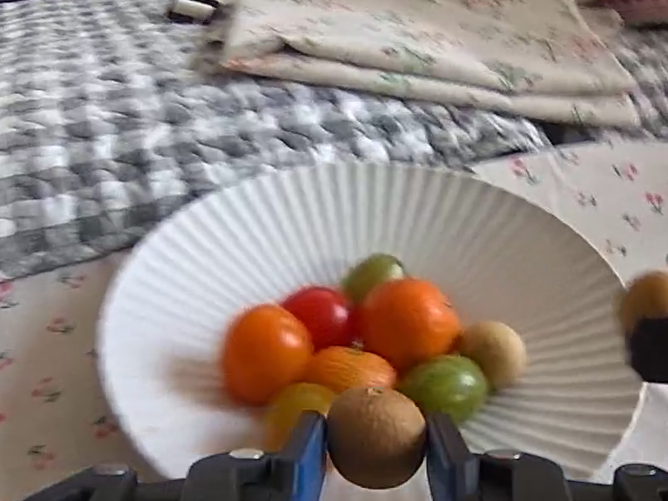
If this photo were printed on thin paper and held up to a light, would the pale round fruit @ (494, 354) look to the left or right of the red tomato @ (319, 312) when seen from the back? Answer: Left.
If the pale round fruit @ (494, 354) got shoved toward the red tomato @ (319, 312), would it move to the right from the camera's view? Answer: No.
